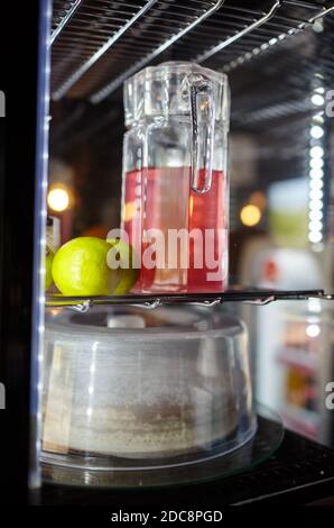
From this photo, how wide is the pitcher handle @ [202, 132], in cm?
2.4 centimeters

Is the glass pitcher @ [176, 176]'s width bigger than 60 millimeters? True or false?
true

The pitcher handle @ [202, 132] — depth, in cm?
98.4 centimeters

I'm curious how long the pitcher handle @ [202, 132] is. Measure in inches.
5.0 inches

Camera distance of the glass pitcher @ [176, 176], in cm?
102.9 centimeters

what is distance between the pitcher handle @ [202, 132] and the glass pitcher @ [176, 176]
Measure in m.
0.069 meters

